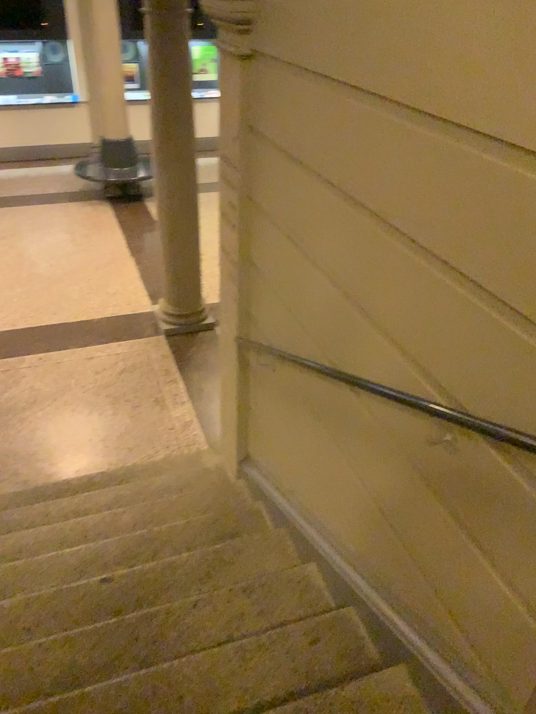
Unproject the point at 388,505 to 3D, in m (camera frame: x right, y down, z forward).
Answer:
(0.38, 0.48, 1.84)

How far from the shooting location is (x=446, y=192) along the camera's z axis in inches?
52.0

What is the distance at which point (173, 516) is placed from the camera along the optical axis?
331cm

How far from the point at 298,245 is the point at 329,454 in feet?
2.57

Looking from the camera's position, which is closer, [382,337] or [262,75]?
[382,337]

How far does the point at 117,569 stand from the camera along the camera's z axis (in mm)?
2789

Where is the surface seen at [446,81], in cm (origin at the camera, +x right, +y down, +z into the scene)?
(38, -57, 127)

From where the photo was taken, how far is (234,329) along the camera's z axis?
3.04 m

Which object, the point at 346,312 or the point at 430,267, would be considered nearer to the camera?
the point at 430,267

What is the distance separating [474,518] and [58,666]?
1.61 m

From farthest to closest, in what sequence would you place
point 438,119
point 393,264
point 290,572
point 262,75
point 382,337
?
point 290,572, point 262,75, point 382,337, point 393,264, point 438,119

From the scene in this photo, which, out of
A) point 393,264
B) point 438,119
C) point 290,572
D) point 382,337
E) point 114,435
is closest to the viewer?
point 438,119

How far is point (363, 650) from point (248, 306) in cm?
152

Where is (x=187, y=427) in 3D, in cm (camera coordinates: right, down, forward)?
(-64, 62, 475)

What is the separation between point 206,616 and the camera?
2.33 metres

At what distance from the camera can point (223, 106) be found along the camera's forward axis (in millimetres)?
2607

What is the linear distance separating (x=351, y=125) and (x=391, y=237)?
355 millimetres

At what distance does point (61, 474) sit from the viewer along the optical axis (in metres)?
4.11

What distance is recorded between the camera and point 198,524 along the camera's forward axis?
318 centimetres

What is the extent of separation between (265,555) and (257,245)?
56.1 inches

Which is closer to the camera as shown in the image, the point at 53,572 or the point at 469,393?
the point at 469,393

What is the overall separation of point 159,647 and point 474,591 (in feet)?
4.10

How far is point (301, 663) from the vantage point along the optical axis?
2.02 m
